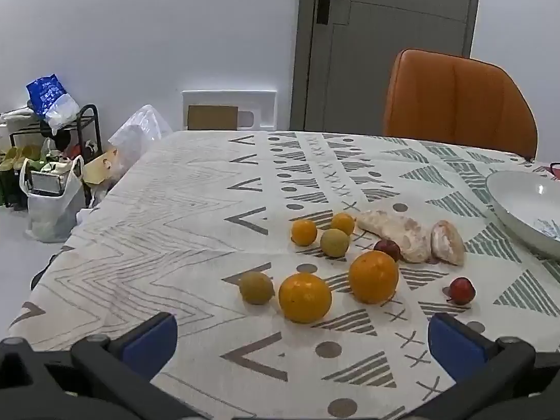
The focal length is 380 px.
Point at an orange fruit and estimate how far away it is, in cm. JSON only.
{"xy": [303, 295], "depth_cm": 26.9}
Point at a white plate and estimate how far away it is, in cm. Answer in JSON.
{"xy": [548, 214], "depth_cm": 46.2}
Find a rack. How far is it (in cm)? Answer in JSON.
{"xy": [82, 120], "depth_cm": 159.8}
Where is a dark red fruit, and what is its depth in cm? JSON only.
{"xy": [460, 291], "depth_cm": 30.1}
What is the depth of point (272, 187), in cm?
45.7
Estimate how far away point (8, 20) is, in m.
1.328
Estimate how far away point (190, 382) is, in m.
0.220
